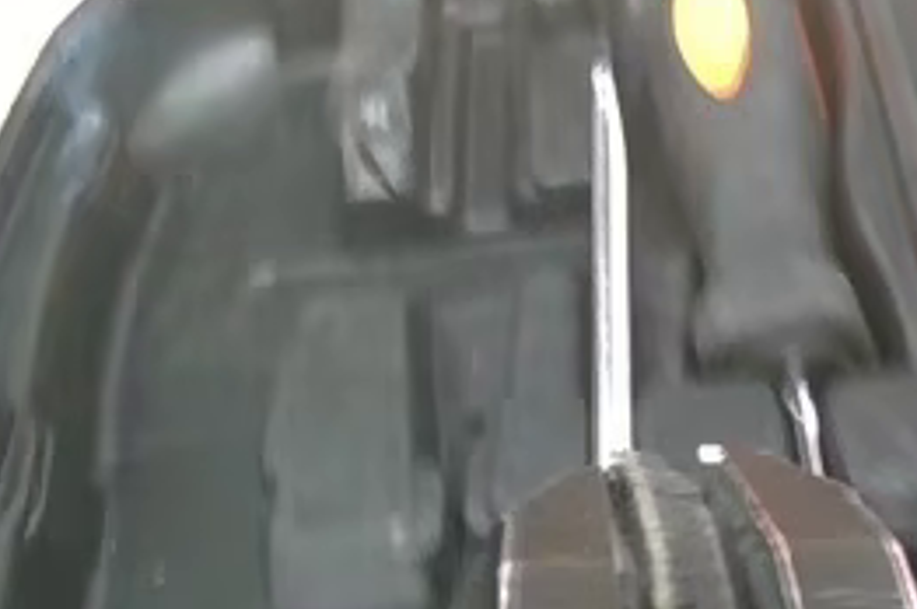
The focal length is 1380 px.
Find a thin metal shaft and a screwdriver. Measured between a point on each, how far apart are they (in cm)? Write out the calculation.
Thin metal shaft: pixel (610, 169), depth ≈ 19.8 cm
Screwdriver: pixel (712, 12), depth ≈ 20.6 cm
Gap across the image ≈ 2.9 cm
Depth gap = 20.6 − 19.8 = 0.8 cm
Straight-line distance = √(gap across the image² + depth gap²) = √(2.9² + 0.8²) = 3.0 cm
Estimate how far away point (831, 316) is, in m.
0.169
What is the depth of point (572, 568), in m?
0.074
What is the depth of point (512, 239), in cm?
19.8
